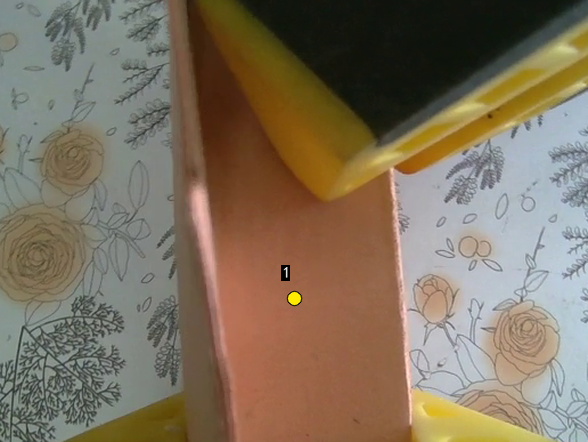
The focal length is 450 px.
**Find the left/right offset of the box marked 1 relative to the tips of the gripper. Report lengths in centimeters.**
Roughly 0.2 cm left.

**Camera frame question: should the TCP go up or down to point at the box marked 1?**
Needs to go up.

